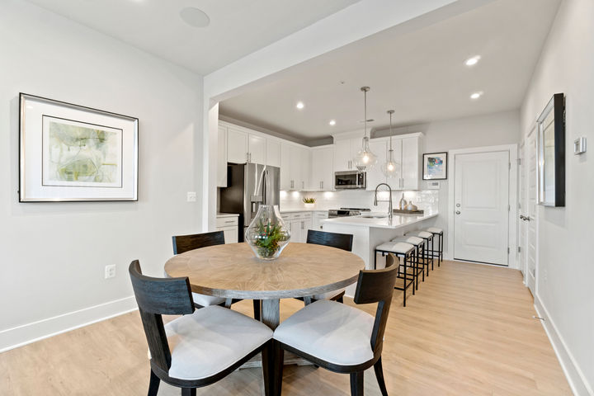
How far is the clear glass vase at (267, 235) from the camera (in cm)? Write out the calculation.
Edges: (267, 204), (267, 259)
True span ≈ 32.5 cm
Span in the image = 259 - 204 = 55 px
Focal length ≈ 270 px
Distance from the camera = focal length · true span / span in the image = 270 · 32.5 / 55 = 159.5 cm
